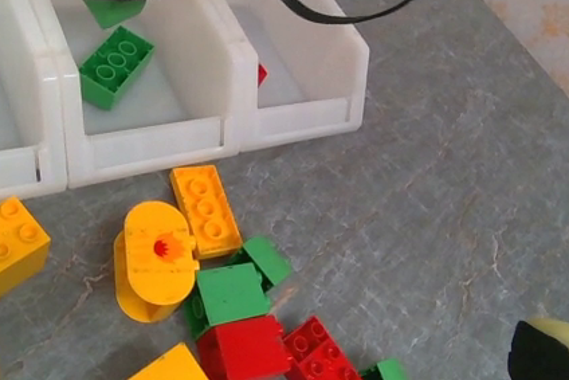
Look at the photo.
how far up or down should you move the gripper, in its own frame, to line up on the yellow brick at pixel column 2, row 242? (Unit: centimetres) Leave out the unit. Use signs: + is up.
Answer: -8
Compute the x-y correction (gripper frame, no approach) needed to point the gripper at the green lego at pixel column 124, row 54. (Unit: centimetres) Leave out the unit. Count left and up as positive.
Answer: [+9, -3]
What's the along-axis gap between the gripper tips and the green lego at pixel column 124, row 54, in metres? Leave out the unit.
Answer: 0.30
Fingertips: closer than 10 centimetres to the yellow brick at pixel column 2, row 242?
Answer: no
